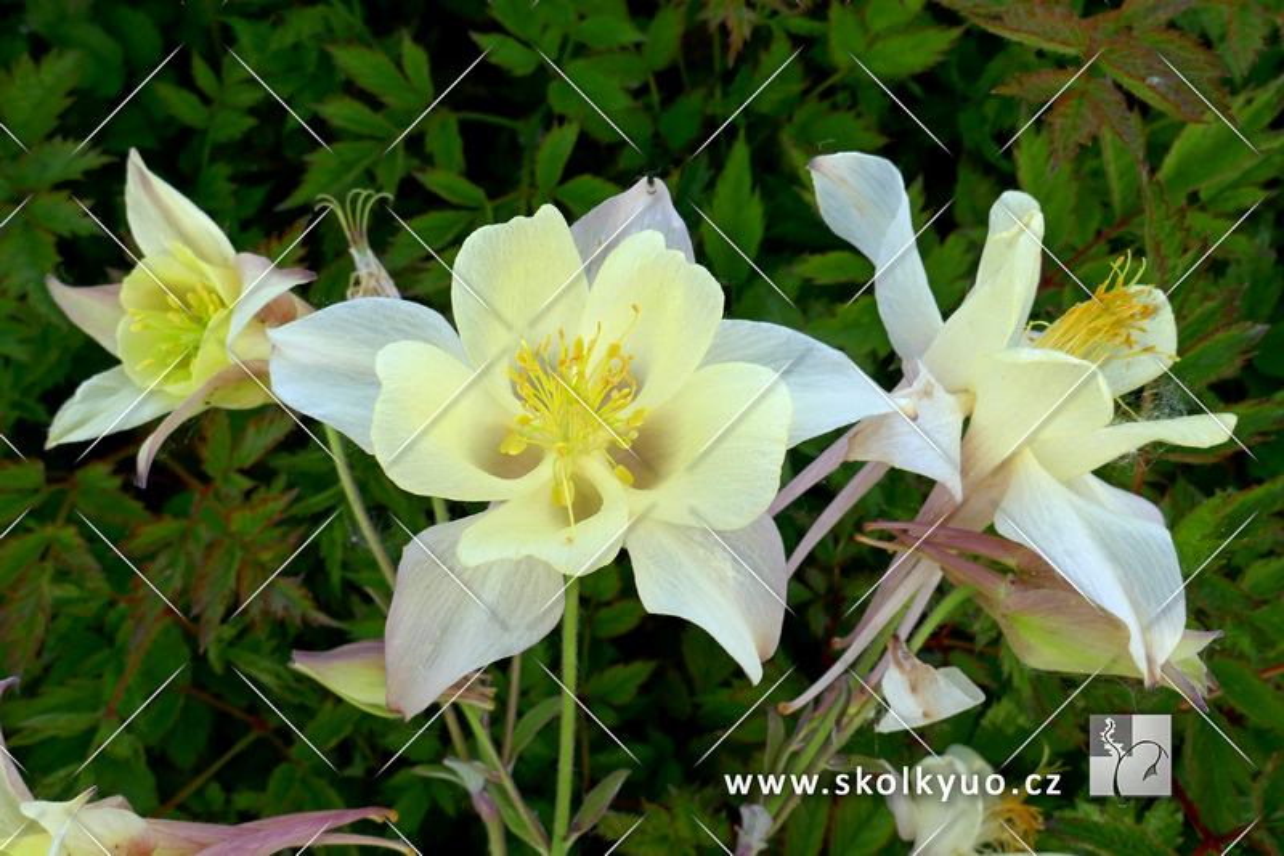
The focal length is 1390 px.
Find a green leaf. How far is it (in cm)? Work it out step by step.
Location: (734, 217)
Edges: (729, 280), (742, 134)
Size in the image = sqrt((742 - 729)^2 + (280 - 134)^2) = 147 px
Actual size ≈ 2.2 cm
Distance from the camera = focal length * actual size / size in the image = 1390 * 2.2 / 147 = 20.8 cm
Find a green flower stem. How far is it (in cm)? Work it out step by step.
Location: (358, 506)
Edges: (326, 426), (392, 585)
Size in the image = sqrt((392 - 326)^2 + (585 - 426)^2) = 172 px
Actual size ≈ 2.2 cm
Distance from the camera = focal length * actual size / size in the image = 1390 * 2.2 / 172 = 17.8 cm
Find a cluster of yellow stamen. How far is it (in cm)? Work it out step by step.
Location: (575, 407)
Edges: (568, 538), (580, 336)
Size in the image = sqrt((580 - 568)^2 + (538 - 336)^2) = 202 px
Actual size ≈ 2.4 cm
Distance from the camera = focal length * actual size / size in the image = 1390 * 2.4 / 202 = 16.5 cm
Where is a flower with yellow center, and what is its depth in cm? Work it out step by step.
Location: (575, 434)
Edges: (276, 391), (883, 410)
Size in the image = sqrt((883 - 276)^2 + (410 - 391)^2) = 607 px
Actual size ≈ 7.0 cm
Distance from the camera = focal length * actual size / size in the image = 1390 * 7.0 / 607 = 16.0 cm
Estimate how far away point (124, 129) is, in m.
0.24
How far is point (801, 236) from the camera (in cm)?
22.9
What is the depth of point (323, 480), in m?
0.22
